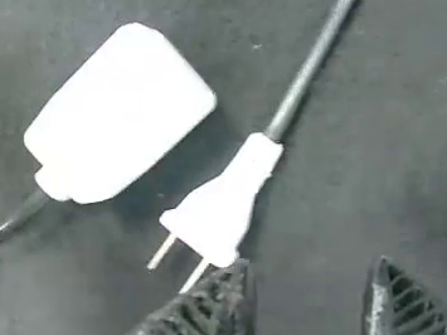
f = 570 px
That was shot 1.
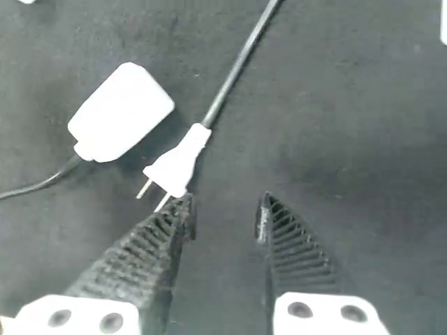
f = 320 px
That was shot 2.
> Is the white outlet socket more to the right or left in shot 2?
Left
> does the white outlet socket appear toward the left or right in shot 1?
Left
